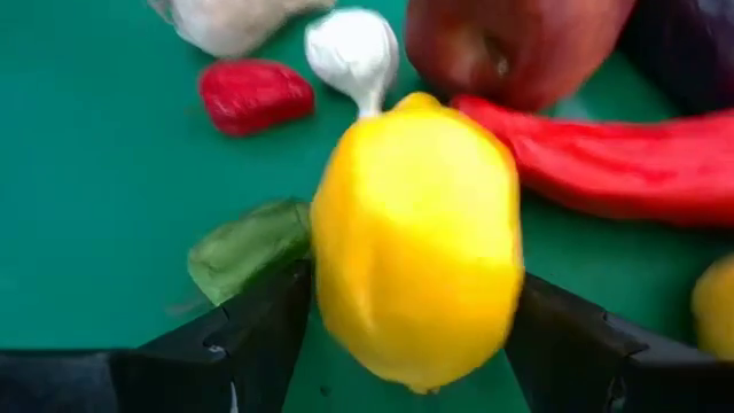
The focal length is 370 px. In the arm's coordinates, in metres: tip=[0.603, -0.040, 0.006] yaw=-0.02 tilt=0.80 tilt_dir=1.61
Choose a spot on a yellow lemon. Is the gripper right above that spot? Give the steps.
Yellow lemon: pixel (415, 234)
Spot straight below the gripper: (404, 275)
Gap right in the picture ≈ 0.002 m
Gap up in the picture ≈ -0.001 m
Picture right, in the arm's axes = (cos(yaw), sin(yaw)) = (cos(-0.02), sin(-0.02)) = (1.000, -0.020)
Picture up, in the arm's axes = (-sin(yaw), cos(yaw)) = (0.020, 1.000)
Move = gap right × picture right + gap up × picture up = 0.002 × (1.000, -0.020) + (-0.001) × (0.020, 1.000) = (0.002, -0.001) m
Target = tip + move = (0.603, -0.040) + (0.002, -0.001) = (0.605, -0.041) m
Length of the move = √(0.002² + (-0.001)²) = 0.002 m
Lined up (within 0.02 m)? 0.002 < 0.02, so yes
